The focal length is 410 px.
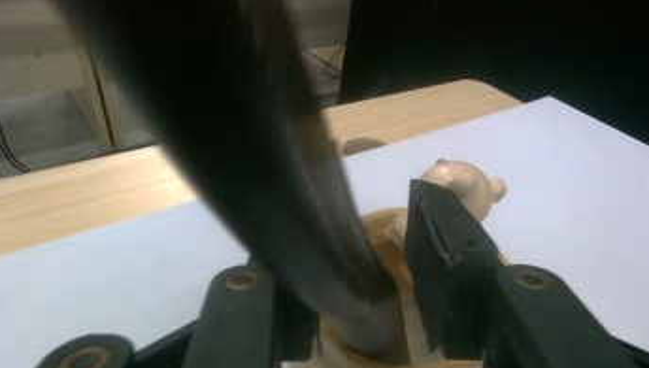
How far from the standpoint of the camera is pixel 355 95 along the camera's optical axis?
54.84 inches

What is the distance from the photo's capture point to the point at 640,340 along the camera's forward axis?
0.715ft

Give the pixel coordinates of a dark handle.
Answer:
(302, 191)

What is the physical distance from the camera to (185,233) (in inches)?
9.42

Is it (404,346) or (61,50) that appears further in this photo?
(61,50)

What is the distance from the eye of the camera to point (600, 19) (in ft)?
3.087

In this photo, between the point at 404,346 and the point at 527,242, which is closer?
the point at 404,346

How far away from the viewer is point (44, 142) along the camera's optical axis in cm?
132.5

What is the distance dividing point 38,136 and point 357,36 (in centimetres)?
109.2

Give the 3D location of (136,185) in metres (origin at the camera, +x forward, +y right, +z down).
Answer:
(0.293, -0.135, 0.001)

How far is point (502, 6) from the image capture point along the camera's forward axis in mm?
1130

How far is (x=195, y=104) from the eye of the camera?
0.100ft

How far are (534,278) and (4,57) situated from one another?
132.6cm

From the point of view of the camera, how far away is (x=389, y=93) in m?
1.402

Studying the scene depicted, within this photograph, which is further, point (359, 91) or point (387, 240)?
point (359, 91)

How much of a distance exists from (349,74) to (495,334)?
1325 mm

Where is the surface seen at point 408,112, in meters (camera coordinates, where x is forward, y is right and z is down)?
(0.438, 0.090, -0.076)

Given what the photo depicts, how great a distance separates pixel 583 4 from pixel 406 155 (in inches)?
36.44
